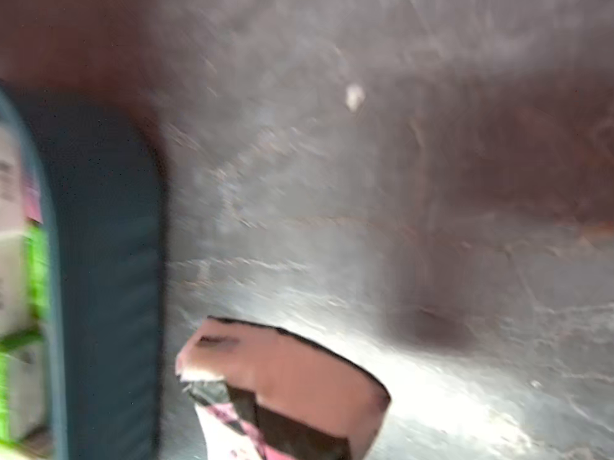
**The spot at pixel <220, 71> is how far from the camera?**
Approx. 18.0 cm

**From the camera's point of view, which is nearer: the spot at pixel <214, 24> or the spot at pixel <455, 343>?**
The spot at pixel <455, 343>

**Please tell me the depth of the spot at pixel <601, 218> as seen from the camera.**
Approx. 12.2 cm

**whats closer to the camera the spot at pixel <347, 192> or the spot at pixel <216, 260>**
The spot at pixel <347, 192>

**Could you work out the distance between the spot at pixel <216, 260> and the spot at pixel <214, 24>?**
Approx. 9.6 cm

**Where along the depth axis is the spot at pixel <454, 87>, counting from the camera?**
Approx. 13.6 cm

